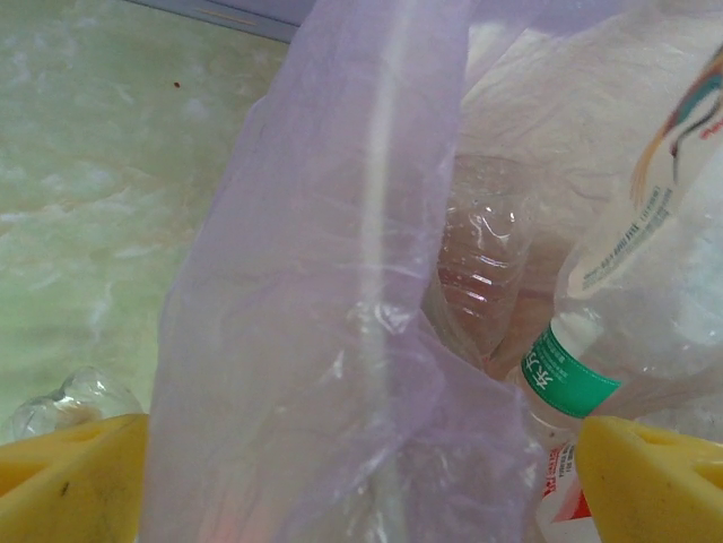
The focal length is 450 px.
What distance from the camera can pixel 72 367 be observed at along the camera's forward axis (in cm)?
27.8

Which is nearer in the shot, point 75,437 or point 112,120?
point 75,437

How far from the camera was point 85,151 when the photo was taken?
0.310m

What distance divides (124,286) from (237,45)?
9.09 inches

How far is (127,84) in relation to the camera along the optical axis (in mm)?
335

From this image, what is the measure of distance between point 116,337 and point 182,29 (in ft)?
0.840

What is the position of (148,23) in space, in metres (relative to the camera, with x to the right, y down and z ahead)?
(-0.172, -0.199, 0.354)

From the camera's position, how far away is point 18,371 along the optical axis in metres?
0.265

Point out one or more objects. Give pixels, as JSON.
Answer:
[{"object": "pinkish bag", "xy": [329, 284]}, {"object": "green label", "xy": [571, 377]}]

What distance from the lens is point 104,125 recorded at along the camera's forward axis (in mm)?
320

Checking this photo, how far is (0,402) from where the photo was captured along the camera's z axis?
0.846ft

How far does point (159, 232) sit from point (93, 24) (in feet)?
0.555

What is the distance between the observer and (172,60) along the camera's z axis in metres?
0.356

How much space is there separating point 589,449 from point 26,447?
0.341 feet

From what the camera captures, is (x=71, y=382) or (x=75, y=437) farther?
(x=71, y=382)

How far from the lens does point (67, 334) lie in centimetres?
28.1

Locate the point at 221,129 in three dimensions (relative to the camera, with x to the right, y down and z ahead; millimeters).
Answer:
(-114, -116, 362)

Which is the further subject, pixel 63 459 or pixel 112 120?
pixel 112 120
